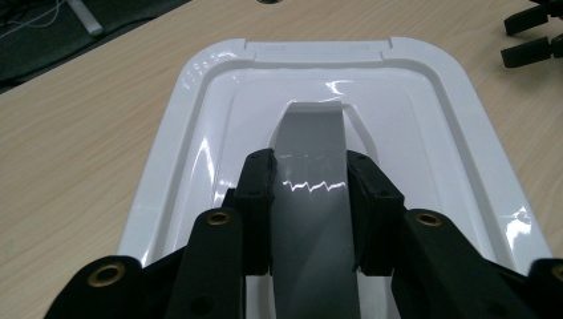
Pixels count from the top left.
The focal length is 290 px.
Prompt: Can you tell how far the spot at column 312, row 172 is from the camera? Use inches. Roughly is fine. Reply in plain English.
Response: Approximately 4in.

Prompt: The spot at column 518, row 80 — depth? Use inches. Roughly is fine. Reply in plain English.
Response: Roughly 13in.

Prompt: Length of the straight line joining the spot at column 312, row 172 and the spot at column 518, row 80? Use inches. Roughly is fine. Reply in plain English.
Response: Roughly 15in.

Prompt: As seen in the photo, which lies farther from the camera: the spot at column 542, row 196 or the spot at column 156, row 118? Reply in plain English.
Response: The spot at column 156, row 118, by depth.

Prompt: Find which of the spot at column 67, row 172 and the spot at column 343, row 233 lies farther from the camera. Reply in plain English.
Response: The spot at column 67, row 172, it's more distant.

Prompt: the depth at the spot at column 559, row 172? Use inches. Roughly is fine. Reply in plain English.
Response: Roughly 11in from the viewpoint.

